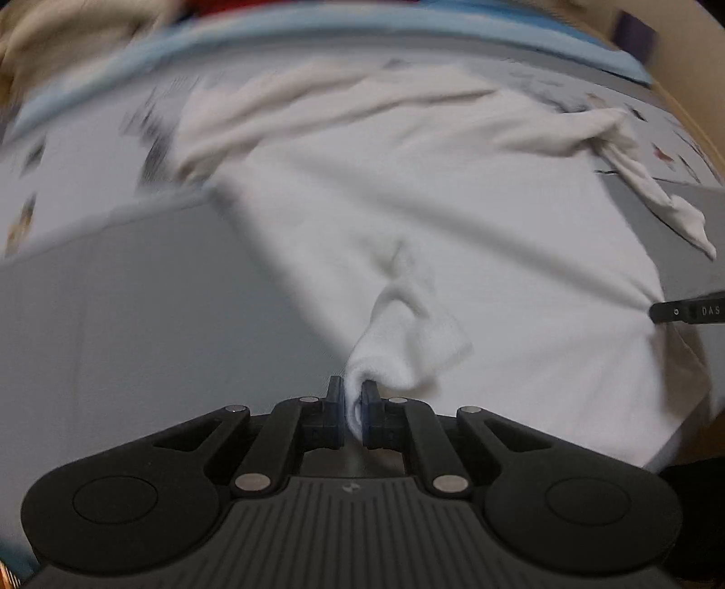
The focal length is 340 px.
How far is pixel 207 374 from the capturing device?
0.722 ft

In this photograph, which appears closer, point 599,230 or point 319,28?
point 599,230

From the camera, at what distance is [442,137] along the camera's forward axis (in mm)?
336

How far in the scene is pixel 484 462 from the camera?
7.1cm

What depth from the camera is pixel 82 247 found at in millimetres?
260

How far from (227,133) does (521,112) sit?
0.39 metres

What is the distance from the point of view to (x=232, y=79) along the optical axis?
39.2cm

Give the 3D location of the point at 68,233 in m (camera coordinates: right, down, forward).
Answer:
(-0.315, -0.077, 0.268)

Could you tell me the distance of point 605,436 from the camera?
0.19 metres

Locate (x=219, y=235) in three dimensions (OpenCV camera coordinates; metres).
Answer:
(-0.116, -0.058, 0.270)

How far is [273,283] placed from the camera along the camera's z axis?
25.2 cm

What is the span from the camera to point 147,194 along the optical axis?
290mm

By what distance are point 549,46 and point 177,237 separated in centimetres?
89.3

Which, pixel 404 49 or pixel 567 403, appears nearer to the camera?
pixel 567 403

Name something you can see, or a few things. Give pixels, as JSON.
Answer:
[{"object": "light blue band", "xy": [317, 18]}]

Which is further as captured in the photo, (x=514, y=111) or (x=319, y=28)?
(x=319, y=28)

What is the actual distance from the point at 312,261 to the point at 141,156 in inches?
10.72

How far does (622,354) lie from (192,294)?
1.200ft
